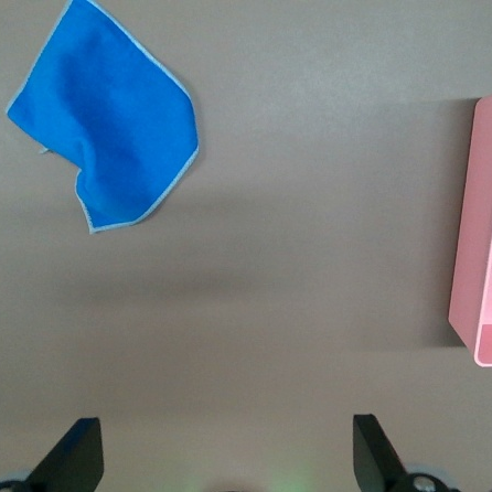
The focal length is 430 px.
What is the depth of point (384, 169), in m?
0.544
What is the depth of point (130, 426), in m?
0.662
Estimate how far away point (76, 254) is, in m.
0.583
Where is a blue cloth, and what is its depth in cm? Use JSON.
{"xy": [96, 99], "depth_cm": 51.5}
